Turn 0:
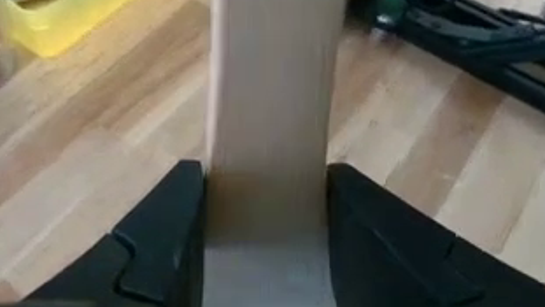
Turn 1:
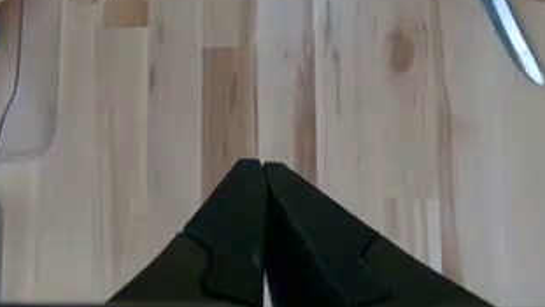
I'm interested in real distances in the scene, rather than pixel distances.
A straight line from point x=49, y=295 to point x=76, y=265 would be 3.2 cm long.
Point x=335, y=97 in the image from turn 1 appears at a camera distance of 44.4 cm.
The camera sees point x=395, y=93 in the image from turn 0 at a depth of 52.9 cm.
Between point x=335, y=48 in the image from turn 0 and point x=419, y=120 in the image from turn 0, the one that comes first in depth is point x=335, y=48 in the image from turn 0.
